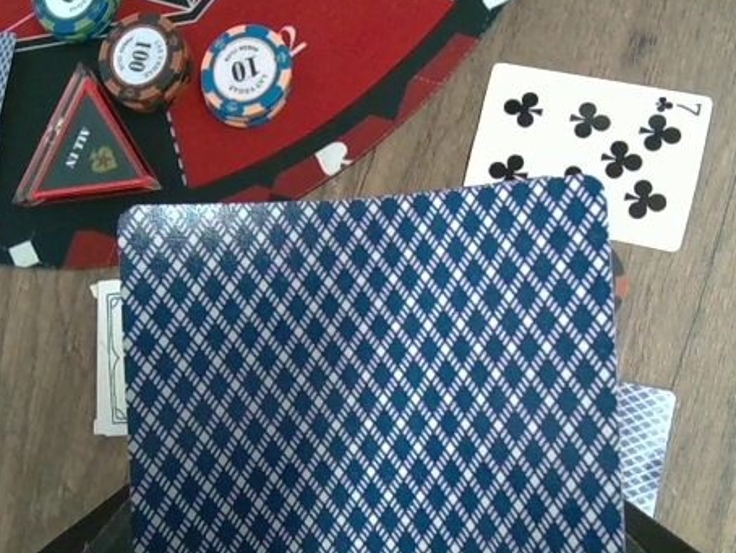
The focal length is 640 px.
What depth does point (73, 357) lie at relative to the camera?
0.932 feet

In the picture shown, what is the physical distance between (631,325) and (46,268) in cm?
25.5

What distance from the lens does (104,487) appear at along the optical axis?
27.5 centimetres

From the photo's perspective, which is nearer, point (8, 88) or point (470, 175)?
point (470, 175)

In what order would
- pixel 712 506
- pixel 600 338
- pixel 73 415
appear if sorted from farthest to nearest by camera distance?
pixel 73 415, pixel 712 506, pixel 600 338

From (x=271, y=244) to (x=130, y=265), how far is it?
1.7 centimetres

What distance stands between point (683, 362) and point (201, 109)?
223mm

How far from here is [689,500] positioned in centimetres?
23.2

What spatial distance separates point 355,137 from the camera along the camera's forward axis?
267 mm

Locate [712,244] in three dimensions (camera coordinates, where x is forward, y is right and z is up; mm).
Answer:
(239, 130, 12)

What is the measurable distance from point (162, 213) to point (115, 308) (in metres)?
0.20

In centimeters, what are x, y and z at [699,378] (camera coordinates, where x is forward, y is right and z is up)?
(23.6, 12.3, -3.8)

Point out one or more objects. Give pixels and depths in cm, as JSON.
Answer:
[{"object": "triangular all-in marker", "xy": [86, 158], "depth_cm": 28.4}]

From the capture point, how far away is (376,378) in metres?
0.07

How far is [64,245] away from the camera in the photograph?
0.29 metres

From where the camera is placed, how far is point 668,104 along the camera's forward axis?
0.25 metres

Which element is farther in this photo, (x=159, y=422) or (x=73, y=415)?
(x=73, y=415)

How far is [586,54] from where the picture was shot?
0.834ft
